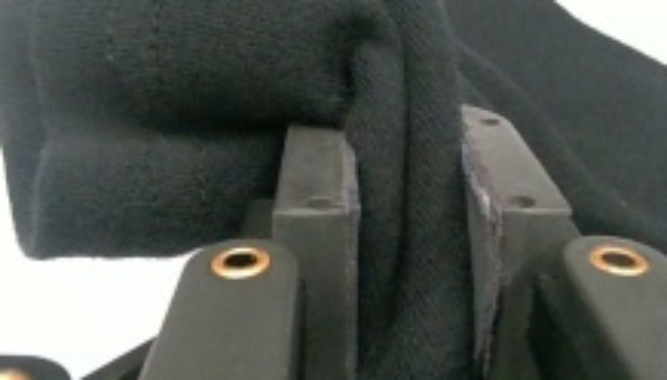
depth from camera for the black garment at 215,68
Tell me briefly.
Depth: 0.107 meters.
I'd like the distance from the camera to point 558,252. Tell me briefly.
Estimated at 0.086 meters.
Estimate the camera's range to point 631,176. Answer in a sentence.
That's 0.168 meters.
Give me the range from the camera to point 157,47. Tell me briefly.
0.106 meters.
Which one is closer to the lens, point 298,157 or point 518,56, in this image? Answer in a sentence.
Point 298,157 is closest.
